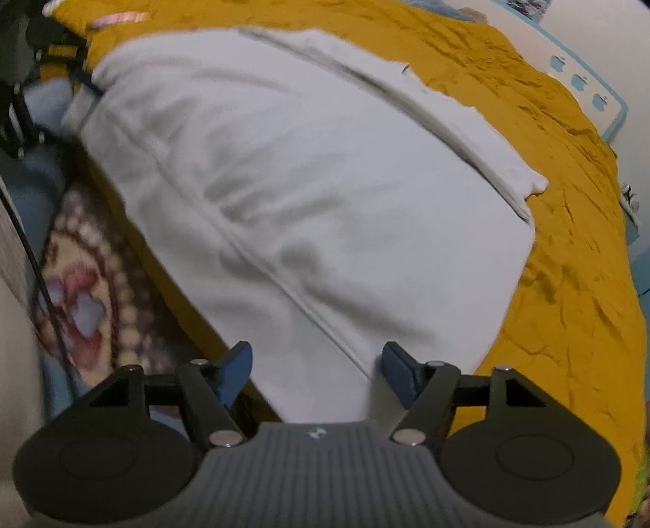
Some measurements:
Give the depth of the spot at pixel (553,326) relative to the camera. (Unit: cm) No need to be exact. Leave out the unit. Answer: 22
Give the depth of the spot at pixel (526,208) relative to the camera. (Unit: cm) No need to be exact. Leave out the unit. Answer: 30
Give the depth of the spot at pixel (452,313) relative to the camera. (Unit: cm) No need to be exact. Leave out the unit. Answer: 18
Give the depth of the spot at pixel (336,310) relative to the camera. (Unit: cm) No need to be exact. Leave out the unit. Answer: 17
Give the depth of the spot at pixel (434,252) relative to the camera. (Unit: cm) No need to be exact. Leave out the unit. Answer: 20
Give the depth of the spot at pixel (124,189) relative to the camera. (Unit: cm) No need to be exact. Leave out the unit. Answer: 22
